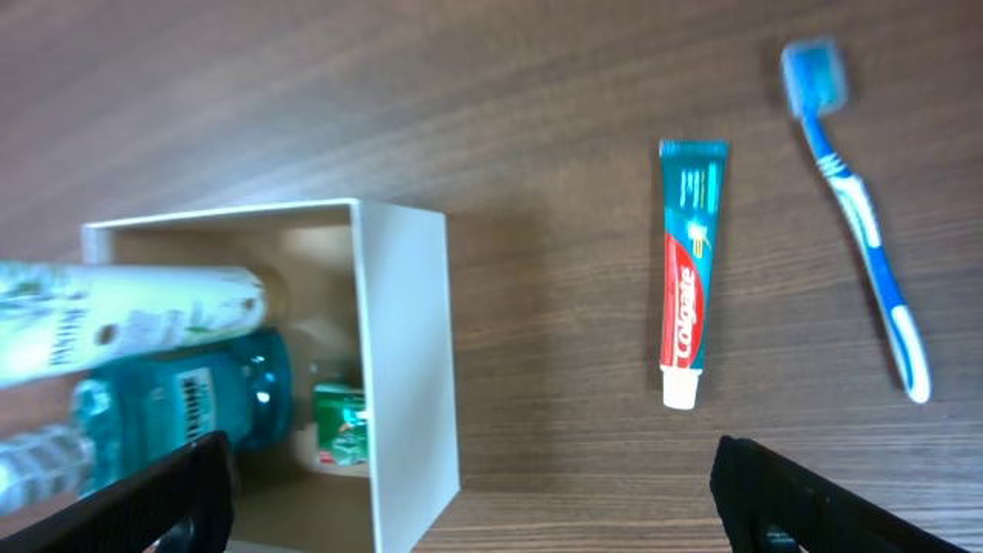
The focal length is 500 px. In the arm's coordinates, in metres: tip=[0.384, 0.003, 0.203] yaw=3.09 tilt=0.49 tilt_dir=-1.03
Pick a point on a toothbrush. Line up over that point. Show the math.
Toothbrush: at (810, 59)
Spot straight below the gripper: (589, 324)
Error right in the image ≈ 0.111 m
Error up in the image ≈ 0.140 m
Image right, in the arm's axes = (cos(yaw), sin(yaw)) = (cos(3.09), sin(3.09)) = (-0.999, 0.052)
Image up, in the arm's axes = (-sin(yaw), cos(yaw)) = (-0.052, -0.999)
Move = error right × image right + error up × image up = 0.111 × (-0.999, 0.052) + 0.140 × (-0.052, -0.999) = (-0.118, -0.134) m
New position = tip + move = (0.384, 0.003) + (-0.118, -0.134) = (0.266, -0.131) m
Length of the move = √((-0.118)² + (-0.134)²) = 0.179 m
Lined up already (within 0.02 m)? 0.179 ≥ 0.02, so no
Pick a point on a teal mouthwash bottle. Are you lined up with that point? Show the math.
Teal mouthwash bottle: at (151, 401)
Spot straight below the gripper: (589, 324)
Error right in the image ≈ -0.213 m
Error up in the image ≈ -0.036 m
Image right, in the arm's axes = (cos(yaw), sin(yaw)) = (cos(3.09), sin(3.09)) = (-0.999, 0.052)
Image up, in the arm's axes = (-sin(yaw), cos(yaw)) = (-0.052, -0.999)
Move = error right × image right + error up × image up = -0.213 × (-0.999, 0.052) + (-0.036) × (-0.052, -0.999) = (0.215, 0.025) m
New position = tip + move = (0.384, 0.003) + (0.215, 0.025) = (0.599, 0.028) m
Length of the move = √(0.215² + 0.025²) = 0.216 m
Lined up (within 0.02 m)? 0.216 ≥ 0.02, so no
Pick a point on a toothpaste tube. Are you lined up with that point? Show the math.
Toothpaste tube: at (695, 158)
Spot straight below the gripper: (589, 324)
Error right in the image ≈ 0.057 m
Error up in the image ≈ 0.093 m
Image right, in the arm's axes = (cos(yaw), sin(yaw)) = (cos(3.09), sin(3.09)) = (-0.999, 0.052)
Image up, in the arm's axes = (-sin(yaw), cos(yaw)) = (-0.052, -0.999)
Move = error right × image right + error up × image up = 0.057 × (-0.999, 0.052) + 0.093 × (-0.052, -0.999) = (-0.062, -0.090) m
New position = tip + move = (0.384, 0.003) + (-0.062, -0.090) = (0.322, -0.087) m
Length of the move = √((-0.062)² + (-0.090)²) = 0.109 m
Lined up (within 0.02 m)? 0.109 ≥ 0.02, so no
